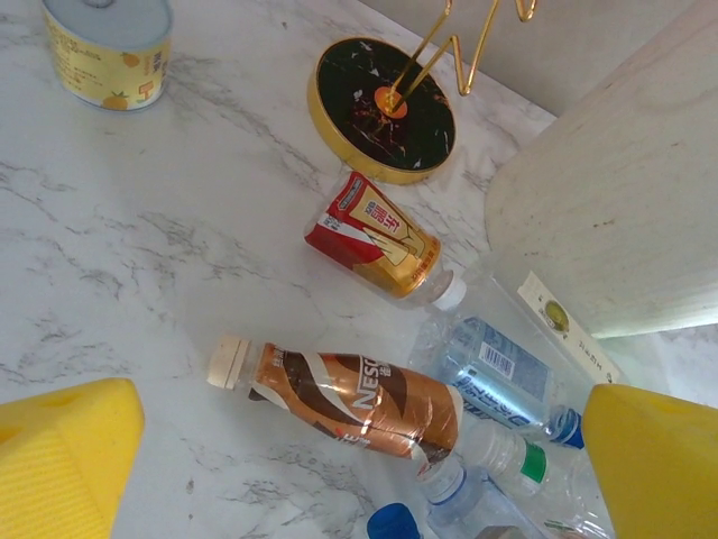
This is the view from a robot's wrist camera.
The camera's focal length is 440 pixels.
Operator: After swapping the positions of the short yellow cup and the brown-labelled bottle near (359,399) in an editor, which side of the short yellow cup is the brown-labelled bottle near (359,399) on, left or right?
Robot: left
Operator: Dragging the short yellow cup to the left in the image: away from the centre or toward the centre?
Robot: away from the centre
Operator: If this camera image were flipped horizontally once, which side of the brown-labelled bottle near (359,399) would the blue-labelled bottle near (499,376) be on: left or right?
Robot: left
Operator: To line the red-labelled bottle near (376,236) up vertically with the blue-labelled bottle near (499,376) in the picture, must the red-labelled bottle near (376,236) slide to the left?
Robot: no
